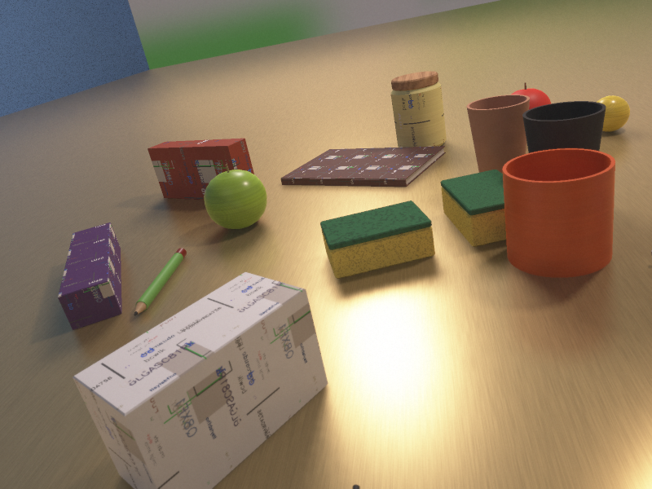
the sponge at (476, 206) distance from lens - 19.9 inches
the point at (218, 333) depth - 12.2 inches
camera-to-book at (365, 167) distance - 31.2 inches
